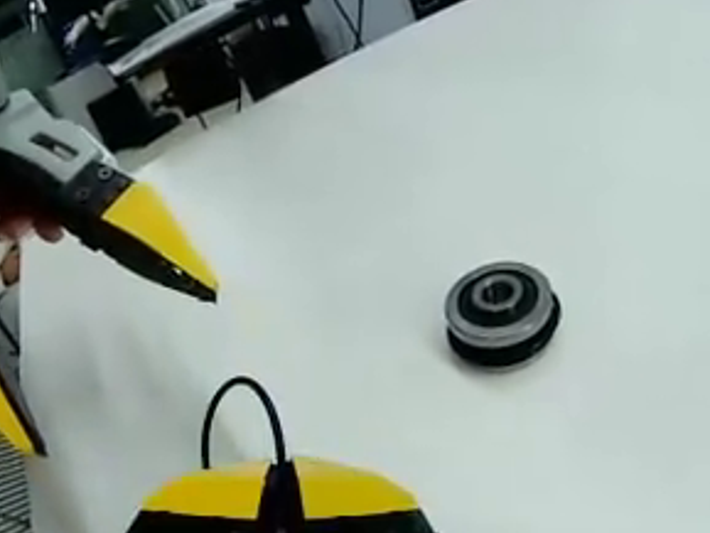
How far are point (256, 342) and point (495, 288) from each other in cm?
11.4

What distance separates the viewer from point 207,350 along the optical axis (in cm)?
24.9

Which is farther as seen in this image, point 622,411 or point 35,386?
point 35,386

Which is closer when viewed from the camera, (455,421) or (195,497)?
(195,497)

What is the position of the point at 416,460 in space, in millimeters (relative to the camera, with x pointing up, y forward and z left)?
(-66, 168, -22)

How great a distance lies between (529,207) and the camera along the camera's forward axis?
26.0 cm

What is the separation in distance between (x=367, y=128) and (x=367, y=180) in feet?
0.303

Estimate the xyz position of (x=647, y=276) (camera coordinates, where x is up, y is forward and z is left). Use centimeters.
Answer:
(-0.7, 19.4, -12.3)

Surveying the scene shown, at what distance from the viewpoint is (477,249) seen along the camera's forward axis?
0.809 ft

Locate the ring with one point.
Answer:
[241, 418]

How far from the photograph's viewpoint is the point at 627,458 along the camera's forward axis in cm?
14.0

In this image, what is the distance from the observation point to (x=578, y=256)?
218mm

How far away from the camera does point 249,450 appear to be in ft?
0.629

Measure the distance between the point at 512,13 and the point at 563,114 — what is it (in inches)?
12.71

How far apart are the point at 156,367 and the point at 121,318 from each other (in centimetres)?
6.9

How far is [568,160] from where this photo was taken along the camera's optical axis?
28.1 cm

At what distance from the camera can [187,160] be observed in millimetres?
502

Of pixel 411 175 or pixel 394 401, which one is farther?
pixel 411 175
